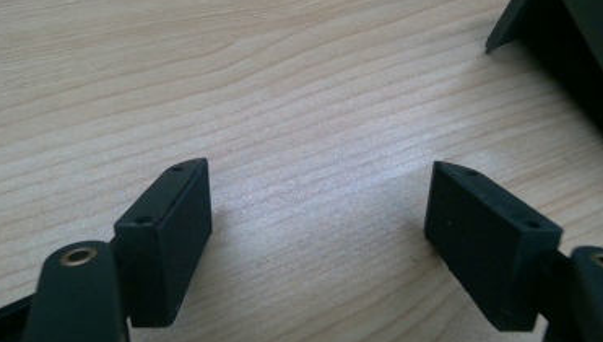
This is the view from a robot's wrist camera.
Depth of the point at (31, 43) from the viewer? Answer: roughly 5.4 in
Depth of the point at (241, 119) from the viewer? Answer: roughly 5.0 in
Depth of the point at (376, 263) from the viewer? Answer: roughly 4.1 in
